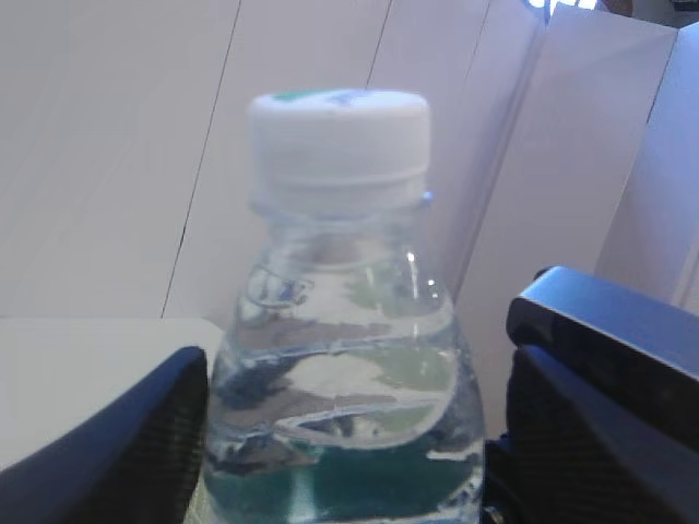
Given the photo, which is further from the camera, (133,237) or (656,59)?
(656,59)

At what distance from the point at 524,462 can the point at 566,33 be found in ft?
4.494

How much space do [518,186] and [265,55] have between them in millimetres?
716

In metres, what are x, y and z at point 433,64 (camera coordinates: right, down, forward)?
(0.171, -0.368, 1.107)

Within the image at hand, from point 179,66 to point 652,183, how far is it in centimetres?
103.1

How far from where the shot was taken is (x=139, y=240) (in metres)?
0.880

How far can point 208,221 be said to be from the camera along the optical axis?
3.088 feet

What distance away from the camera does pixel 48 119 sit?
0.749m

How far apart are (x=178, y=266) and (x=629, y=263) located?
99.0 centimetres

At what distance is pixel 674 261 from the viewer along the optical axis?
1142mm

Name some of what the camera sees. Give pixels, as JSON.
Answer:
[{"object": "bottle", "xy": [343, 361]}, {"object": "white cap", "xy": [339, 130]}]

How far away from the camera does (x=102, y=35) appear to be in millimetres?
757

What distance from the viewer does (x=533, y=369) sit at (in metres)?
0.106

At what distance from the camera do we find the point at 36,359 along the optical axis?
76.9cm

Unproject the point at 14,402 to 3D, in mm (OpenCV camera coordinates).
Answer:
(-415, 196, 671)

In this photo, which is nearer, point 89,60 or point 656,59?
point 89,60

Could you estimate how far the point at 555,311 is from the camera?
5.06 inches

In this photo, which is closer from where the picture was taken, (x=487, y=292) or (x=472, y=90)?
(x=472, y=90)
